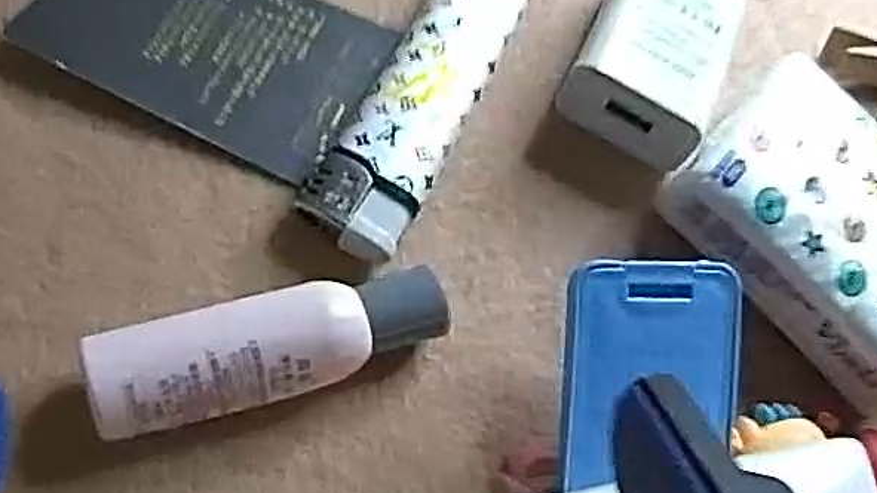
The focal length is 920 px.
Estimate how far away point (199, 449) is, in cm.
17.0
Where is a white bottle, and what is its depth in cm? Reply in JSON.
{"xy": [184, 369], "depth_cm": 15.9}
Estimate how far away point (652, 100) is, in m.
0.20
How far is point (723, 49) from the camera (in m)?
0.20
